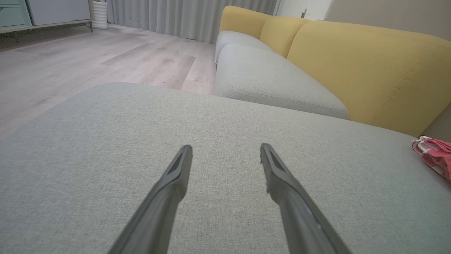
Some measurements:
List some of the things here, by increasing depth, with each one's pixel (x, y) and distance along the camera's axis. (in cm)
yellow and gray sofa: [400, 81]; 60.3 cm
white ribbed pot: [100, 22]; 258.5 cm
gray curtain: [198, 20]; 324.9 cm

